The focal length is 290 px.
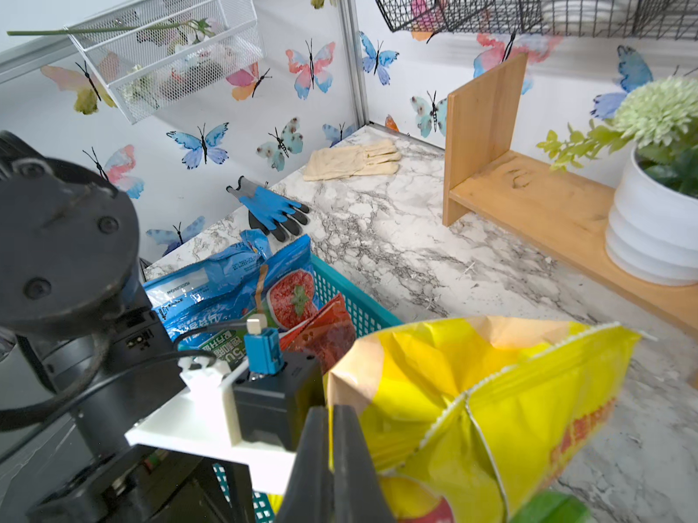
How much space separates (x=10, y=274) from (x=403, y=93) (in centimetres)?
81.5

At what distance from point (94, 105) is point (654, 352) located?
936 mm

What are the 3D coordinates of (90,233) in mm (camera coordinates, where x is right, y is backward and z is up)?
(-79, -83, 8)

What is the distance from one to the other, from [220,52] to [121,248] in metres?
0.538

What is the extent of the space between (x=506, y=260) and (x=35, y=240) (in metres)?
0.539

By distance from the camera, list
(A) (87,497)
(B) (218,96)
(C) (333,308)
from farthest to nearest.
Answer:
(B) (218,96)
(C) (333,308)
(A) (87,497)

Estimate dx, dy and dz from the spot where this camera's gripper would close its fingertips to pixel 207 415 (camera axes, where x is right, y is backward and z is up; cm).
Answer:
(-5.7, -3.3, -1.5)

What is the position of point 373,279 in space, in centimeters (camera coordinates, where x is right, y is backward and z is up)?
(4.0, -51.4, -2.9)

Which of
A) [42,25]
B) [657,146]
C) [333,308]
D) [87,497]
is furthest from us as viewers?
[42,25]

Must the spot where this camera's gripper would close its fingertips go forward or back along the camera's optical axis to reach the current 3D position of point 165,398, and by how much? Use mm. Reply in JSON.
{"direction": "forward", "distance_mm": 42}

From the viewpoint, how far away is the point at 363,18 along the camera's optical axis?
0.724m

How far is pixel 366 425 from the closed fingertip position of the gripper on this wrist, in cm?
2.3

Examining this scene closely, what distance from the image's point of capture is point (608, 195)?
44.5 cm

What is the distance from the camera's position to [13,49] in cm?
39.7

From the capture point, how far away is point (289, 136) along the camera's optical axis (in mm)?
807

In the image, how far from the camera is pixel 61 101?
0.482 metres

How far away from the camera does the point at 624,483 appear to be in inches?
12.27

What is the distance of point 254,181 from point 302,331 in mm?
673

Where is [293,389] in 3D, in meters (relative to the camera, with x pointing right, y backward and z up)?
(-0.022, -0.114, -0.047)

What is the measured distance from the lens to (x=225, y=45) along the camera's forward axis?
0.484 metres

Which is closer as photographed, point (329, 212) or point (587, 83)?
point (587, 83)

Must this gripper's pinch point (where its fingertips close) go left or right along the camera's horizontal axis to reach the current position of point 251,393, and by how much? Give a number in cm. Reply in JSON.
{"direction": "left", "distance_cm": 3.2}

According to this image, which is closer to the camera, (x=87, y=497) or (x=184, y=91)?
(x=87, y=497)

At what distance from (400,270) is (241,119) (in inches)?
20.85

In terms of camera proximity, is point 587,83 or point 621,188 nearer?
point 621,188

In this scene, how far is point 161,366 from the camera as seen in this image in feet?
0.456

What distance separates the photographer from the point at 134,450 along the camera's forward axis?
0.408ft
